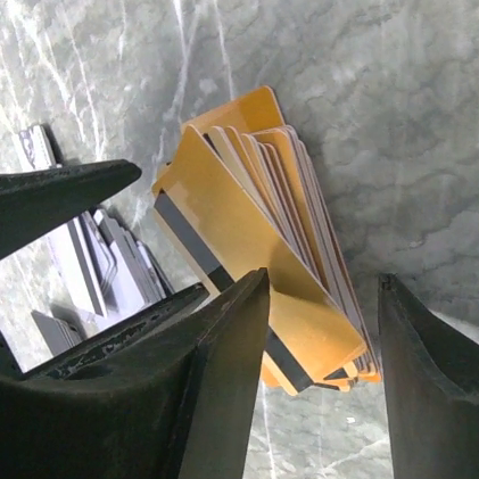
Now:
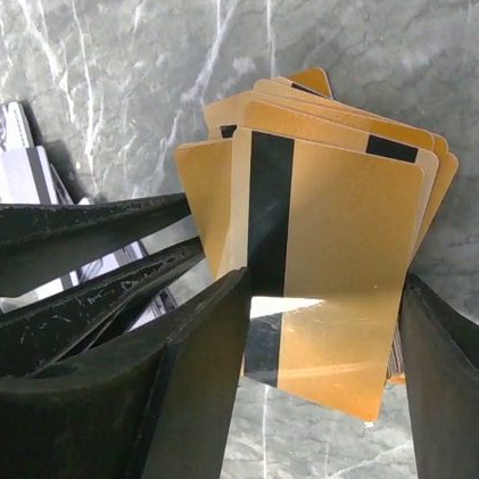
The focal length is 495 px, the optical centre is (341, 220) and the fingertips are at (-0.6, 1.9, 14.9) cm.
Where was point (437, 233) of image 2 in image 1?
[383, 239]
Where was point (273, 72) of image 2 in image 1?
[232, 91]
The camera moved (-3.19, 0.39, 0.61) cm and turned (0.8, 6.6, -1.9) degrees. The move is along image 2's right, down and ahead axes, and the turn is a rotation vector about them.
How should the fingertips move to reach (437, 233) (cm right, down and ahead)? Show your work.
Match in image 1: (383, 239)
Lens distortion: small
Without the rotation = (383, 239) rotated by (-0.8, -6.6, 1.9) degrees = (325, 246)
Parallax in x = 325 - 437 = -112 px
Pixels from centre = 325 - 341 = -16 px
Depth = (focal length × move right - pixels from centre × move ahead) / parallax = (495 × (-3.19) - (-16) × 0.61) / (-112) = (-1579.05 - (-9.76)) / (-112) = -1569.29 / (-112) = 14.0 cm
Right of the camera = (x - centre x) × depth / focal length = (437 - 341) × 14.0 / 495 = 2.7 cm
Down from the camera = (y - centre y) × depth / focal length = (233 - 220) × 14.0 / 495 = 0.4 cm
Offset = (right, down, depth) - fingertips = (2.7, 0.4, 14.0) - (-0.6, 1.9, 14.9) = (3.3, -1.5, -0.9) cm
If I closed now, would that point be between the fingertips? maybe
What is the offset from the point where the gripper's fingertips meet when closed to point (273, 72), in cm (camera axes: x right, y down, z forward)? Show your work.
Match in image 1: (232, 91)
Lens distortion: small
Without the rotation = (232, 91) rotated by (-0.8, -6.6, 1.9) degrees = (175, 90)
Parallax in x = 175 - 273 = -98 px
Pixels from centre = 175 - 341 = -166 px
Depth = (focal length × move right - pixels from centre × move ahead) / parallax = (495 × (-3.19) - (-166) × 0.61) / (-98) = (-1579.05 - (-101.26)) / (-98) = -1477.79 / (-98) = 15.1 cm
Right of the camera = (x - centre x) × depth / focal length = (273 - 341) × 15.1 / 495 = -2.1 cm
Down from the camera = (y - centre y) × depth / focal length = (72 - 220) × 15.1 / 495 = -4.5 cm
Offset = (right, down, depth) - fingertips = (-2.1, -4.5, 15.1) - (-0.6, 1.9, 14.9) = (-1.5, -6.4, 0.2) cm
If I closed now, would that point be between the fingertips? no
